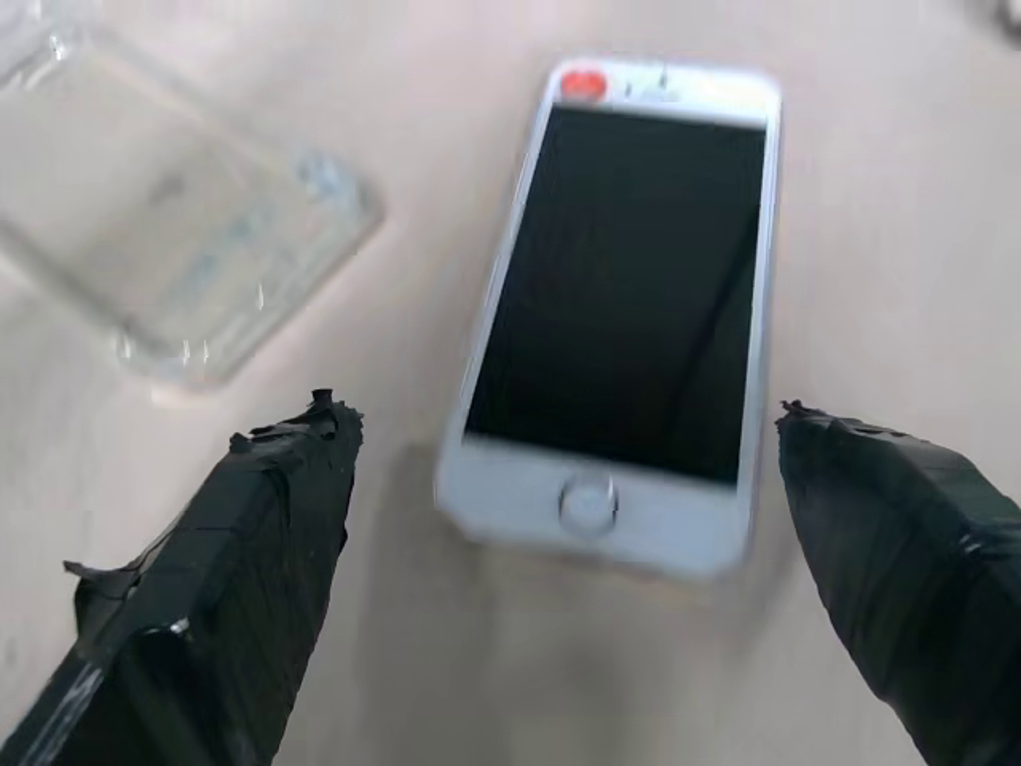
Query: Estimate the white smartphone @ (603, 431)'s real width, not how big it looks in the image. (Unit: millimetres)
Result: Somewhere near 55 mm.
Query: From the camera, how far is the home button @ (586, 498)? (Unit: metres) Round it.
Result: Around 0.11 m.
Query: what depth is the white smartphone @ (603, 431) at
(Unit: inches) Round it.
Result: It's about 4 in away.
